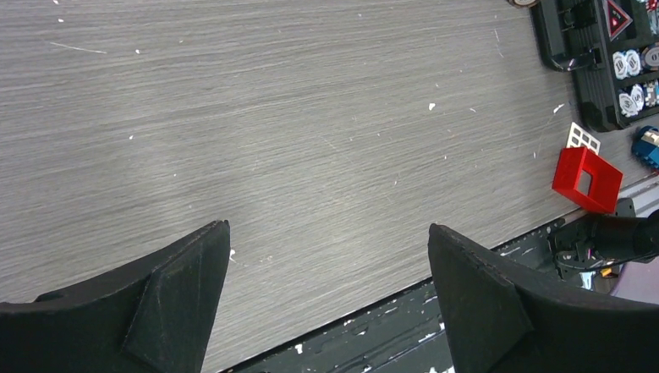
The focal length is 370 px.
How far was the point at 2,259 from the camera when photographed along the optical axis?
0.267 meters

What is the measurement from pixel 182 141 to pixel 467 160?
326 mm

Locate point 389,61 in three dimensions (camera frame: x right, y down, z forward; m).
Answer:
(0.067, -0.140, 0.407)

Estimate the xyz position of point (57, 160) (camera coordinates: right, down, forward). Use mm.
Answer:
(-210, -20, 281)

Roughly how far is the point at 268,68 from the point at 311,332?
0.858ft

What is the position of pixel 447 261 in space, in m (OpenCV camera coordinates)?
(0.040, 0.026, 0.124)

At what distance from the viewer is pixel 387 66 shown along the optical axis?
405mm

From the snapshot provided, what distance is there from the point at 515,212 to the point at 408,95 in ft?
0.722

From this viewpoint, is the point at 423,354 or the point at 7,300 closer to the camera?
the point at 7,300

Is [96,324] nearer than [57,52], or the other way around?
[96,324]

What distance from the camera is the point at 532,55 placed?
50.3 cm

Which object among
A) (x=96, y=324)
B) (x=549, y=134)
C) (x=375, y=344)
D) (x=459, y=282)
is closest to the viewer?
(x=96, y=324)

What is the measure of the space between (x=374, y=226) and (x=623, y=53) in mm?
463

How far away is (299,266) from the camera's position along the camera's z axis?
358 millimetres

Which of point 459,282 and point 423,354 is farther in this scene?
point 423,354

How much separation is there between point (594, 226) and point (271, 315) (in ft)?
1.560

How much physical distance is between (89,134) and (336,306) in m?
0.270

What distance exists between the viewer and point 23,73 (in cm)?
27.4

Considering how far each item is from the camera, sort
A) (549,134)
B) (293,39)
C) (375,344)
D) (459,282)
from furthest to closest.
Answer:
(549,134) > (375,344) > (293,39) > (459,282)

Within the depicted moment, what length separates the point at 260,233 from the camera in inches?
13.53

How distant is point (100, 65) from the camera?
294 mm

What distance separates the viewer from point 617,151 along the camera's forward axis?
1.900ft

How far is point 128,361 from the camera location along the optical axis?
0.076m
